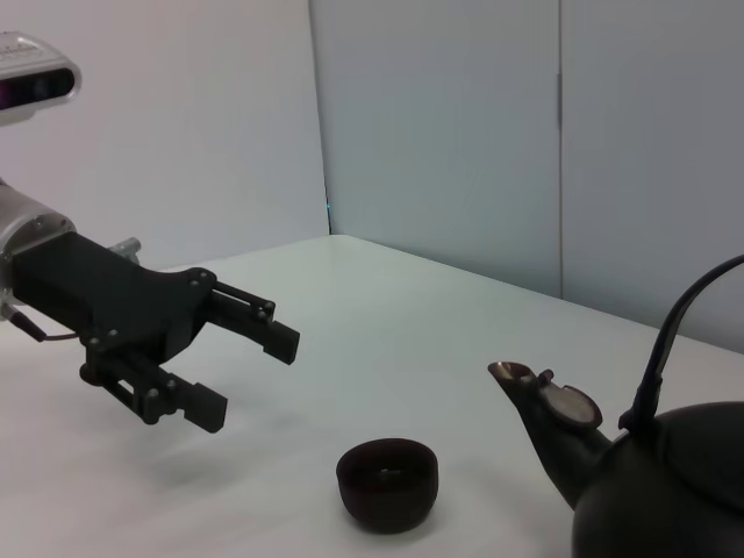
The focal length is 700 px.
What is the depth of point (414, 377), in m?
0.513
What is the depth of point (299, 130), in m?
0.908
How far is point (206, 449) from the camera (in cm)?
43.0
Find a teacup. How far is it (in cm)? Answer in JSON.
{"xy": [390, 479], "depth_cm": 37.1}
